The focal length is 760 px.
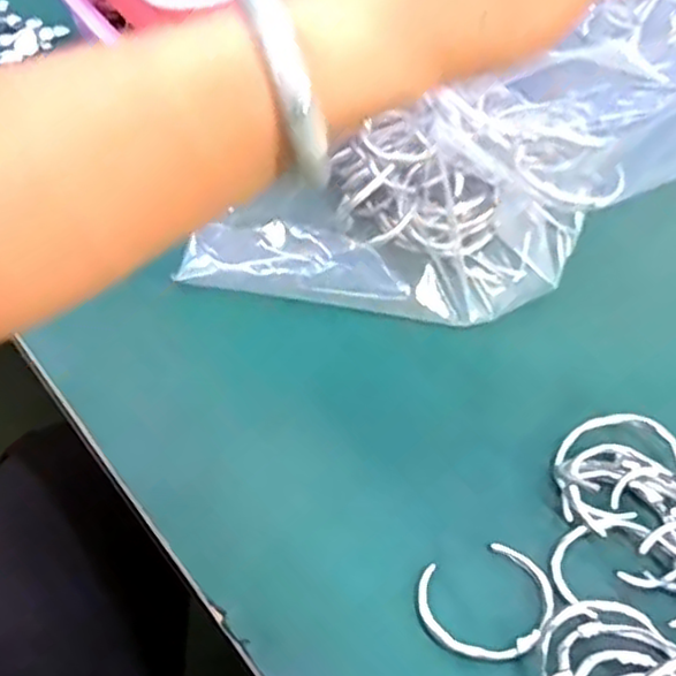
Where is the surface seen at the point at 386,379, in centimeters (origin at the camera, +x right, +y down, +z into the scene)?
(2.6, 2.8, 46.1)

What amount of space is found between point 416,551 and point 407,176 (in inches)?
9.14

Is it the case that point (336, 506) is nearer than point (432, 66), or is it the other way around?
point (432, 66)

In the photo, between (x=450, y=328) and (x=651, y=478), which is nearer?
(x=651, y=478)

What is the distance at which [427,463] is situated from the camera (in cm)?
43.0

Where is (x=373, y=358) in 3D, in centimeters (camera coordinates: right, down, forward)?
(1.9, 1.6, 46.8)

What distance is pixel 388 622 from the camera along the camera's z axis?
14.37 inches

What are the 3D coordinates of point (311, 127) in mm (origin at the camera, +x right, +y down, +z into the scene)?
(-10, -63, 245)

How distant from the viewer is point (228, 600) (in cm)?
36.1

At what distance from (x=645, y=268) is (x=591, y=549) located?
8.33 inches

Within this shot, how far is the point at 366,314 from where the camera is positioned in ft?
1.577

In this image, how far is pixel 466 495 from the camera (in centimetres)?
42.0

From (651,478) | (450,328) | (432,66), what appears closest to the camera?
(432,66)

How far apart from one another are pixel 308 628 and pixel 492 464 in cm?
14.3

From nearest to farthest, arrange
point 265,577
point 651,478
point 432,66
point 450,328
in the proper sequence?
point 432,66, point 265,577, point 651,478, point 450,328

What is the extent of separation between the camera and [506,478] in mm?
430

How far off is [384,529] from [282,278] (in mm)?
167

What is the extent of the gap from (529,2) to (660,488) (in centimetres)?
28.5

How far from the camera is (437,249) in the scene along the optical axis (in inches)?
19.46

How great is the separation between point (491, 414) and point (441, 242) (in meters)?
0.112

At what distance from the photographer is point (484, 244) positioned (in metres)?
0.507

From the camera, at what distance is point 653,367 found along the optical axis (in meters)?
0.493
